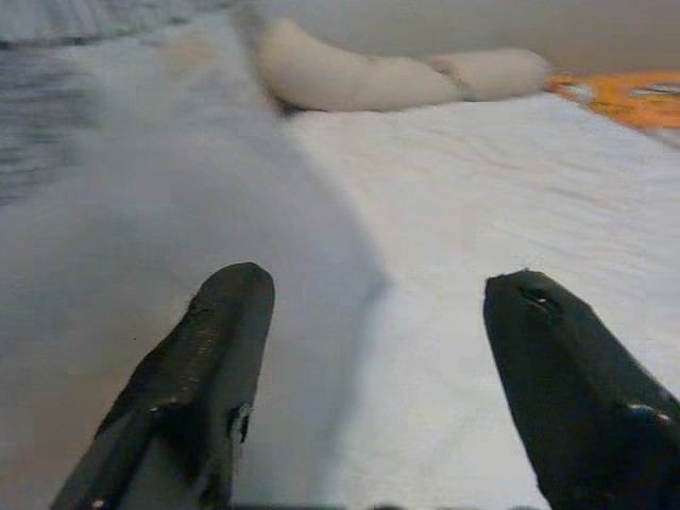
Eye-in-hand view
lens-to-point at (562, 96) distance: 1091 millimeters
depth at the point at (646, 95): 1011 millimeters
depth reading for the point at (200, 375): 63 millimeters
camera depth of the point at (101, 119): 390 millimeters
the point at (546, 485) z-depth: 76 millimeters
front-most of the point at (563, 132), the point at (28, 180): the point at (28, 180)
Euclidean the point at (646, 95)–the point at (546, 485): 1222 millimeters
